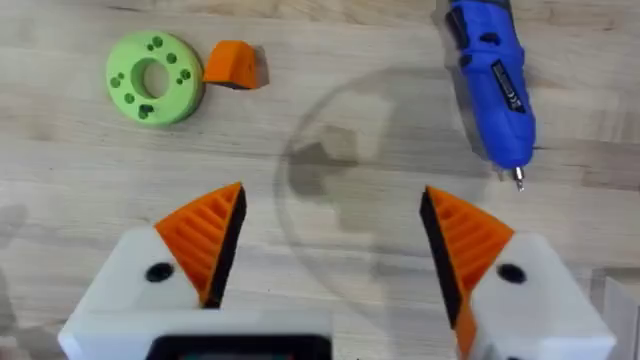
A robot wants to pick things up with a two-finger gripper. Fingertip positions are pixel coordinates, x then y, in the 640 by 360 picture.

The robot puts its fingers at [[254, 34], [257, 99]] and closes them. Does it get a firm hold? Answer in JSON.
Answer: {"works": false, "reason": "slips"}

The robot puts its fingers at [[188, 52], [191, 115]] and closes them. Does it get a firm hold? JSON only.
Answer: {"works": false, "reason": "misses"}

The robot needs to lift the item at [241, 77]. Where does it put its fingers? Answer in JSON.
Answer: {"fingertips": [[191, 59], [265, 66]]}

